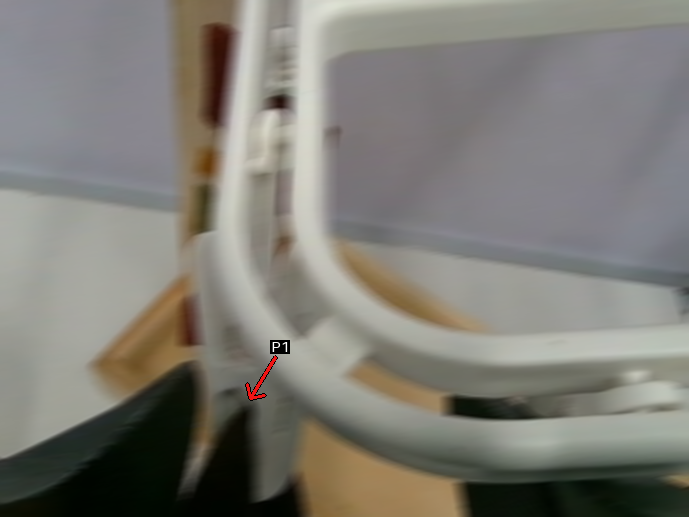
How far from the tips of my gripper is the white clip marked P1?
roughly 1.8 cm
